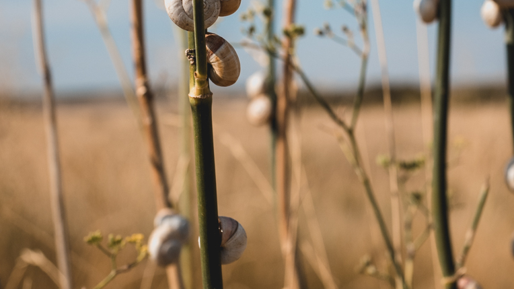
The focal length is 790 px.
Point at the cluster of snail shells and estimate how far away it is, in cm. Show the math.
Location: (167, 237)
Edges: (161, 265), (174, 211)
Size in pixels = √((174 - 161)² + (265 - 211)²) = 56 px
True size ≈ 2.0 cm
Depth = focal length × true size / size in pixels = 790 × 2.0 / 56 = 28.2 cm
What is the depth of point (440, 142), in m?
0.297
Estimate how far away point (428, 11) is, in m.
0.309
